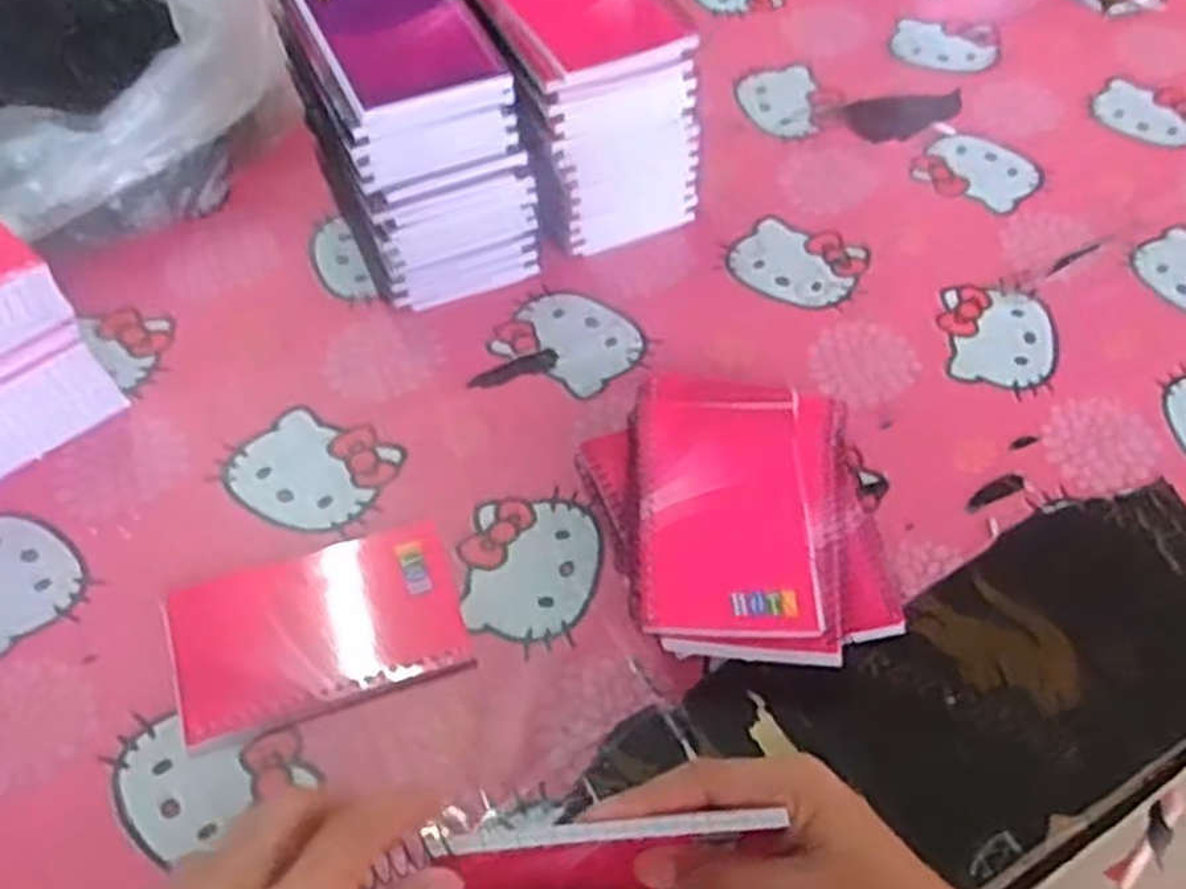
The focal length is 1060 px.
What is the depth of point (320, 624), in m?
0.50
